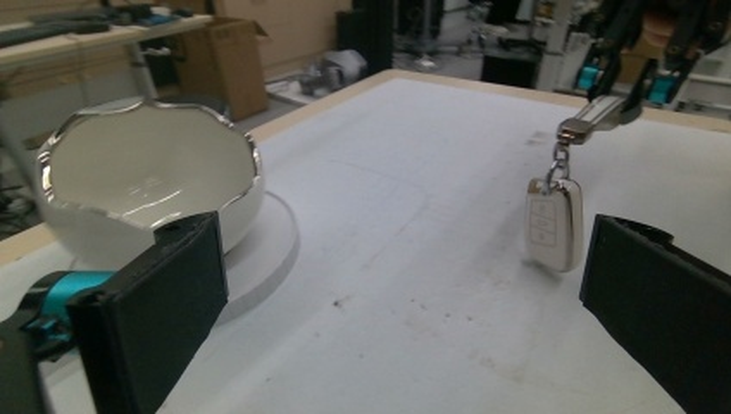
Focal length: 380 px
Prompt: Set the gripper width for the car key at (x=554, y=218): how wide is it (mm)? Return JSON.
Response: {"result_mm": 36}

Prompt: What's the camera's distance to the white bowl at (x=145, y=163) (mm)? Return JSON.
Response: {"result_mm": 282}

